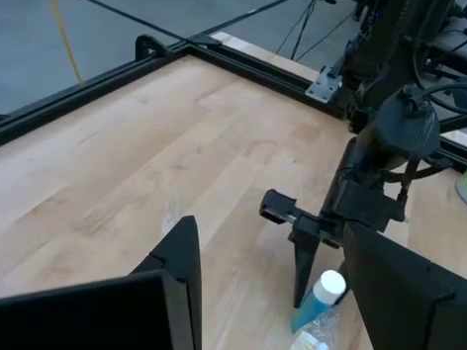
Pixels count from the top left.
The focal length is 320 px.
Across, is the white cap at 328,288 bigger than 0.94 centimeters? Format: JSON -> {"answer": true}
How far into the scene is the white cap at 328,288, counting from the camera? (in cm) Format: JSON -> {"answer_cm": 27.5}
